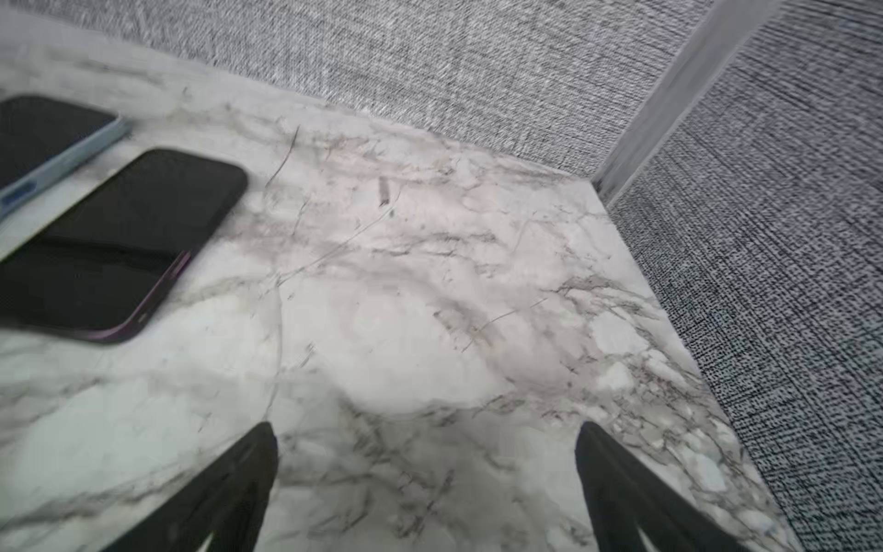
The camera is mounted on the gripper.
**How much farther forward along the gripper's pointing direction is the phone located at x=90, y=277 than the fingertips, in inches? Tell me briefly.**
3.5 in.

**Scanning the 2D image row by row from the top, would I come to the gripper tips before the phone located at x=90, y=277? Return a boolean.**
False.

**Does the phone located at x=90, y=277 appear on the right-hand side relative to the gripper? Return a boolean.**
false

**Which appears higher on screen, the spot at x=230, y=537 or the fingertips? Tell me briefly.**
In the image, the fingertips appear higher than the spot at x=230, y=537.

